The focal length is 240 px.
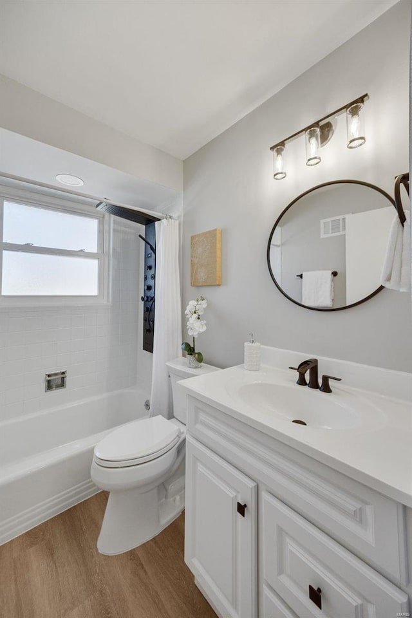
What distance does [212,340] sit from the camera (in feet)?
5.67

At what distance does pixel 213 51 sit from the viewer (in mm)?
1135

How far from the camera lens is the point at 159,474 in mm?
1292

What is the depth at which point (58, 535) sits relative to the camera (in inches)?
52.2

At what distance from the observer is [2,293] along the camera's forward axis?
189 centimetres

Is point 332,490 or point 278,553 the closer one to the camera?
point 332,490

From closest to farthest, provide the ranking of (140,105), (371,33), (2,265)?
(371,33), (140,105), (2,265)

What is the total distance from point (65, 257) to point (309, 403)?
2270 millimetres

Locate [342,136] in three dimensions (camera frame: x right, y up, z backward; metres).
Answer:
(0.62, 0.78, -1.09)

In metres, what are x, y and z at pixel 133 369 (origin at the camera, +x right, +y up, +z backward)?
(-0.77, -0.65, -2.57)

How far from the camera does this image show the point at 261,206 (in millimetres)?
1417

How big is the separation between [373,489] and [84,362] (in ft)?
7.47

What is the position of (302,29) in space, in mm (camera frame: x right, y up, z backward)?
(419, 1207, -1042)

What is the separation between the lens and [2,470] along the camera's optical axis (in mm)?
1359

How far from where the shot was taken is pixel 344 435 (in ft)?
2.17

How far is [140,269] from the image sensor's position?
101 inches

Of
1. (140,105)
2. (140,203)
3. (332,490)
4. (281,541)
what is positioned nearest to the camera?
(332,490)

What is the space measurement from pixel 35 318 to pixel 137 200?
1334mm

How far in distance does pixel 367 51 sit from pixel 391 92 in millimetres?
244

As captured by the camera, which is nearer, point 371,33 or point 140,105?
point 371,33

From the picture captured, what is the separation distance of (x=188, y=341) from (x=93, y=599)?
54.2 inches

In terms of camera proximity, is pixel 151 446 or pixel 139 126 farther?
pixel 139 126

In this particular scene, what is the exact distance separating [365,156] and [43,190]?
2227 mm
